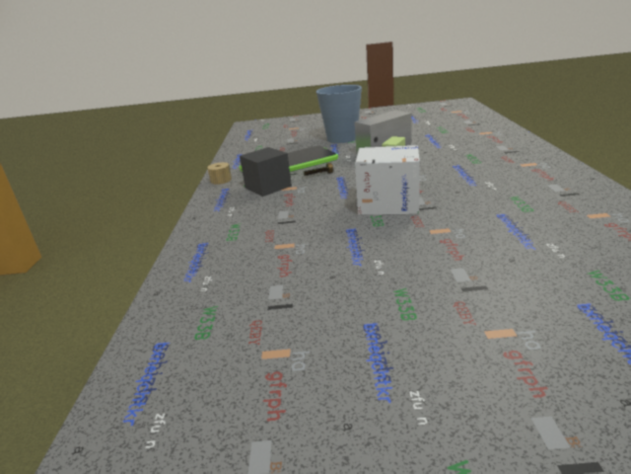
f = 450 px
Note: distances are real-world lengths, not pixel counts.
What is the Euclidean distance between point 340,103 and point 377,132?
9.9cm
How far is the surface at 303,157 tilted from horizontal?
1°
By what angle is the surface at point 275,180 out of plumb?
0°
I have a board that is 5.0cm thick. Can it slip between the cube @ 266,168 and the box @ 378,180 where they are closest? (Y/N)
Y
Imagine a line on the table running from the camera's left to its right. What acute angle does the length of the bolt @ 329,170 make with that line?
20°
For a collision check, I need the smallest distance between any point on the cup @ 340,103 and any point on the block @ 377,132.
5.3cm
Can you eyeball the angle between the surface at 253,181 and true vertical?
0°
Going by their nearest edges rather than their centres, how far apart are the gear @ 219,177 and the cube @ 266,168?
4.2cm
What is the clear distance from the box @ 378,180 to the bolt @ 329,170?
9.2cm
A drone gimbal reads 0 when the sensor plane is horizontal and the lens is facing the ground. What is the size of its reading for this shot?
62°
